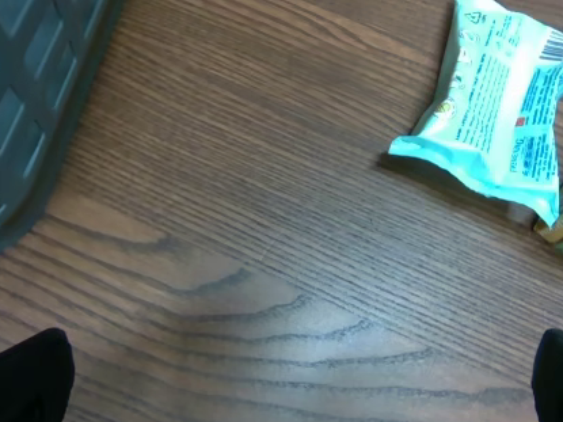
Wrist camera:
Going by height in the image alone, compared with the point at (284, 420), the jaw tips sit higher.
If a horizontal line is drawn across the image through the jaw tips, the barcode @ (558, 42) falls above it.
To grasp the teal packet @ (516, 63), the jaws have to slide right.
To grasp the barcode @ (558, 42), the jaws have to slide right.
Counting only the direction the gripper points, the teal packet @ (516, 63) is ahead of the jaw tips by 17 centimetres.
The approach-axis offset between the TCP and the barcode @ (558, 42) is 18 centimetres.
